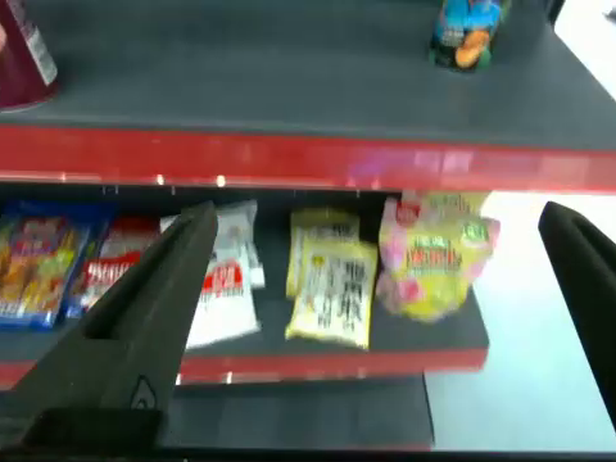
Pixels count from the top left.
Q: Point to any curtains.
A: Curtains not found
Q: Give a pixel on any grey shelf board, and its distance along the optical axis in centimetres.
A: (318, 89), 38.0 cm
